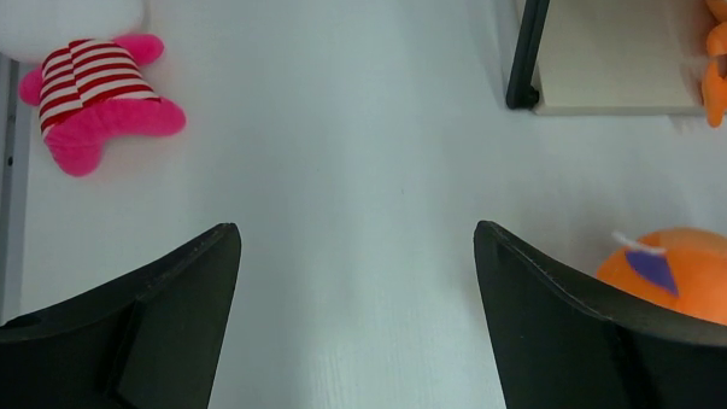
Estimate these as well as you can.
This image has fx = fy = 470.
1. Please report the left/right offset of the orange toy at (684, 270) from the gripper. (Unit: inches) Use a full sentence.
The side offset from the fingertips to the orange toy at (684, 270) works out to 8.3 inches to the right.
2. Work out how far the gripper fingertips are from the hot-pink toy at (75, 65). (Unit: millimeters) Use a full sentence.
Measured from the fingertips, the hot-pink toy at (75, 65) is 348 millimeters away.
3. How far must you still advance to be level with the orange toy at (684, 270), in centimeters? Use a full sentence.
The forward offset of the orange toy at (684, 270) from the gripper's fingertips along the gripper's axis is 6.6 centimeters.
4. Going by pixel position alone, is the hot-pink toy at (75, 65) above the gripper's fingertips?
Yes.
